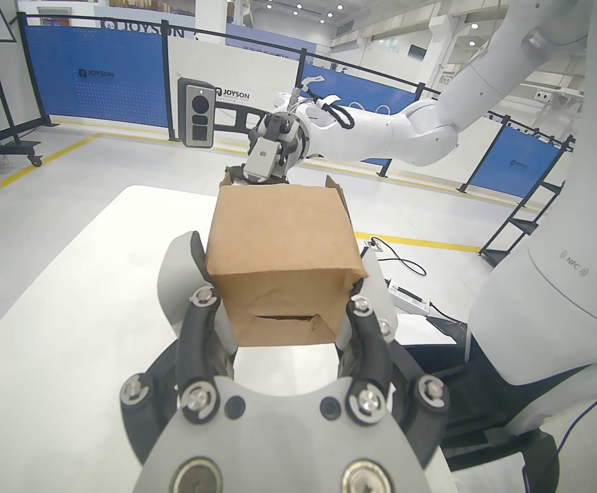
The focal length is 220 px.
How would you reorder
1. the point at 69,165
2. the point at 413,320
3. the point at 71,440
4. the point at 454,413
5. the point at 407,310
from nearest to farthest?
the point at 71,440, the point at 454,413, the point at 413,320, the point at 407,310, the point at 69,165

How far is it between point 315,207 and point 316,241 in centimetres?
2.4

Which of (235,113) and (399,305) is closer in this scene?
(235,113)

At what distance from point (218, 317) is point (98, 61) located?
3454 mm

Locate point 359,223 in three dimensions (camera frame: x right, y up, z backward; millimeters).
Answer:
(667, 239, -1995)

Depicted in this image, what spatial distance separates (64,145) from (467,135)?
191.24 inches

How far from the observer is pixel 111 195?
1.580m

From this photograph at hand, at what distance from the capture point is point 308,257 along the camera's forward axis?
108 millimetres

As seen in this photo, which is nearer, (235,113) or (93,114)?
(235,113)

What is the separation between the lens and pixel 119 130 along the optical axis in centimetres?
261.1

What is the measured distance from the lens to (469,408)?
1.838 ft

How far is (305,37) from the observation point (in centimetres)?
481.0

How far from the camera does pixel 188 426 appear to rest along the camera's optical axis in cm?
5.4

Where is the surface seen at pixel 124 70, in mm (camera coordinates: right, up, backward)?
(-1708, 1916, -2203)

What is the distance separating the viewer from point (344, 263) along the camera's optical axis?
10.3cm

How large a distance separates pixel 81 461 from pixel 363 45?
21.250 feet

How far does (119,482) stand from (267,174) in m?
0.317

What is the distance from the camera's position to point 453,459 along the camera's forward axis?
1.861ft

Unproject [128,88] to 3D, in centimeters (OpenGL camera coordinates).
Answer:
(-173.5, 178.6, -231.7)

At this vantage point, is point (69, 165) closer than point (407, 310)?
No

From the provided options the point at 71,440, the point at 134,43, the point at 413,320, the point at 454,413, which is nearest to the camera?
the point at 71,440

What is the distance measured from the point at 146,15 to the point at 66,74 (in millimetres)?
1646

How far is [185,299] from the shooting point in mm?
88
